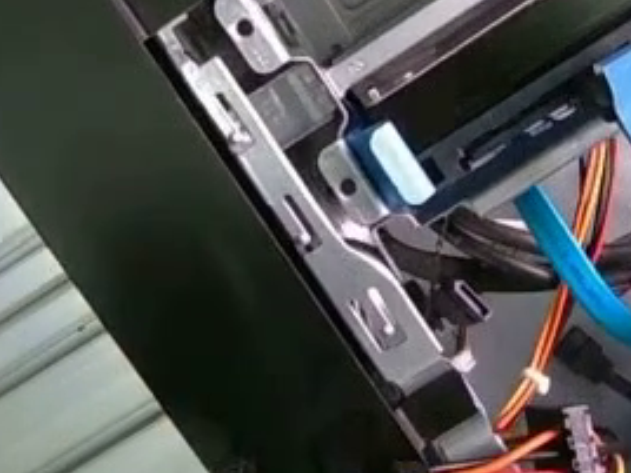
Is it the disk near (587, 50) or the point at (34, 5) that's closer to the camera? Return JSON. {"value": "point at (34, 5)"}
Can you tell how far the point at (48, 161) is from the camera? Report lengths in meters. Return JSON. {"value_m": 0.162}
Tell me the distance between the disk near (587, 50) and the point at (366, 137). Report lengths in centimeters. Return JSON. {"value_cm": 4.6}
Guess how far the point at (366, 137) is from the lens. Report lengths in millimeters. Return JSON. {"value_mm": 174}
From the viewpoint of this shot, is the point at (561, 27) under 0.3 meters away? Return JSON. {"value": true}
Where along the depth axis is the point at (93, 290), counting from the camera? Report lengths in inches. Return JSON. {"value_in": 6.6}
